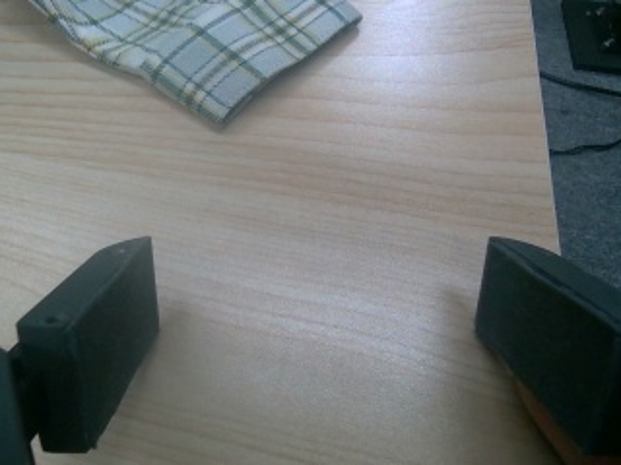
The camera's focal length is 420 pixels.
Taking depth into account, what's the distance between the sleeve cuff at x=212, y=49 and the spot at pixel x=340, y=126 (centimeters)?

Roughly 5.0 cm

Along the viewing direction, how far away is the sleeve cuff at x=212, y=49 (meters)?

Roughly 0.138 m

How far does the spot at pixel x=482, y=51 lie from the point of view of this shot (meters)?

Roughly 0.157 m

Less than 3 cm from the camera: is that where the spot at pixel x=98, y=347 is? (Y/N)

N

